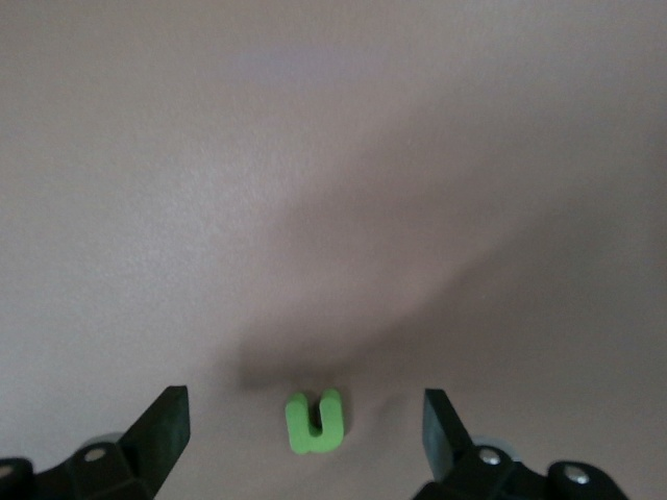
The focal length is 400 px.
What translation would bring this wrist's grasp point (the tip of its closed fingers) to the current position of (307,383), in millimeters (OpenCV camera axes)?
(-1, -3, 10)

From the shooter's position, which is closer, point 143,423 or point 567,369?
point 143,423

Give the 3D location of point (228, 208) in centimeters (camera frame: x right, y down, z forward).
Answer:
(-4.4, -1.8, 16.7)

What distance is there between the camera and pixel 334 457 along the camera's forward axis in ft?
0.58

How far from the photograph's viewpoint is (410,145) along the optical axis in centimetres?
16.1

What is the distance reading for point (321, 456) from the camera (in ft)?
0.58

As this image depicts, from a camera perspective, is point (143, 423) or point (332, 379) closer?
point (143, 423)

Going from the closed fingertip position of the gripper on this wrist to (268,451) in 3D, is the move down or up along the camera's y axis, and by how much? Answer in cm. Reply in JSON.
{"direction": "down", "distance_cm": 2.9}

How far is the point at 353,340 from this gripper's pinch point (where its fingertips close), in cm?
3.0

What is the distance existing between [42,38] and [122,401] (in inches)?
6.17

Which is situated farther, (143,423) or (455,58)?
(455,58)

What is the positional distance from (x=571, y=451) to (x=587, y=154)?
0.12m

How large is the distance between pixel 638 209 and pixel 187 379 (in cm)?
20.0

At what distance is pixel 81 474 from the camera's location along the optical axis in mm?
98

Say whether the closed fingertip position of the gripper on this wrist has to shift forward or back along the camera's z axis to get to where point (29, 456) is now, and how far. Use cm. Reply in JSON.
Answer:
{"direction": "forward", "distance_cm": 2.0}

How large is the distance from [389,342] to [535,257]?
69mm

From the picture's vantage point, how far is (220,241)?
16.9 centimetres

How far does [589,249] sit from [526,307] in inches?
1.34

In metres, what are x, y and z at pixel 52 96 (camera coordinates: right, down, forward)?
(-0.117, -0.064, 0.165)

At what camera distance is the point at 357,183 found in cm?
16.3

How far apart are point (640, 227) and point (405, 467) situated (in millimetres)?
139

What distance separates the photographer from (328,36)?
158 millimetres

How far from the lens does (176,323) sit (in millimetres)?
173

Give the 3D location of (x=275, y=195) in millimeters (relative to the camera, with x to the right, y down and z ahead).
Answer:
(-25, -23, 165)

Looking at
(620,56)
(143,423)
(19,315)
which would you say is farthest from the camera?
(19,315)

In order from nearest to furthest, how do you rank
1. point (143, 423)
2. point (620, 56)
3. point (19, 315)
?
point (143, 423), point (620, 56), point (19, 315)

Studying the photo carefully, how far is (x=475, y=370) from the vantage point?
17.0cm
